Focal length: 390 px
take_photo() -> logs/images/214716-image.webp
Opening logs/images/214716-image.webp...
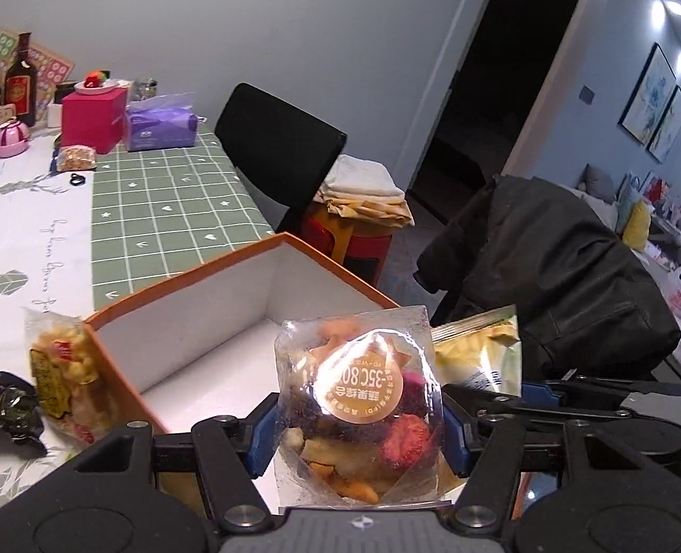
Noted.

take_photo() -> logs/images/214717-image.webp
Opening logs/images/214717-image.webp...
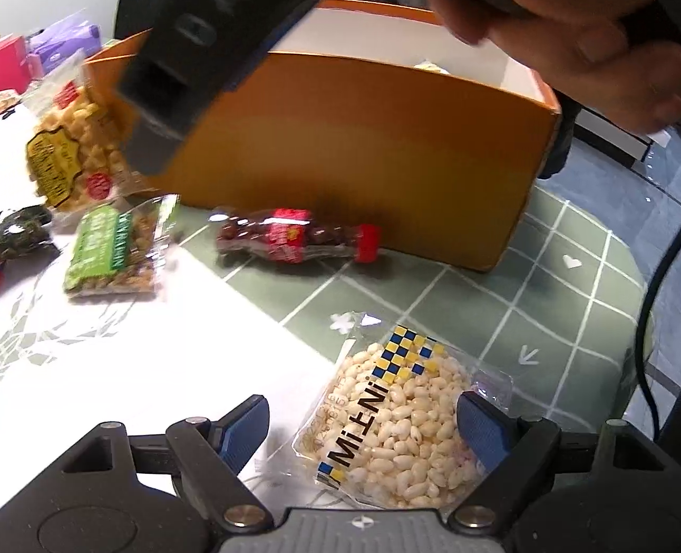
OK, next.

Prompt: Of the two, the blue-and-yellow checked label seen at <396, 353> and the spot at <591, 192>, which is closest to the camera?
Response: the blue-and-yellow checked label seen at <396, 353>

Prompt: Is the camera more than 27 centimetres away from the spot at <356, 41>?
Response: yes

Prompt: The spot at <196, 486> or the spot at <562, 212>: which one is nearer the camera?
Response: the spot at <196, 486>

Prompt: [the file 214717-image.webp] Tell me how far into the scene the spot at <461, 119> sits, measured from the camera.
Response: 16.9 centimetres

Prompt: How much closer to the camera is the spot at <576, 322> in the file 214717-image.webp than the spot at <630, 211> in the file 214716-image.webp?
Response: 240.8 centimetres

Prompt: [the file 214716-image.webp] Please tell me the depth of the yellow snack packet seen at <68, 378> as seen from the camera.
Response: 22.1 centimetres

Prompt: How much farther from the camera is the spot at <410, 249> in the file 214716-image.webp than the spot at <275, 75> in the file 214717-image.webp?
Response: 204.1 centimetres

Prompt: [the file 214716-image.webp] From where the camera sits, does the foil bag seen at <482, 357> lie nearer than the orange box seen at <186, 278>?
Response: yes

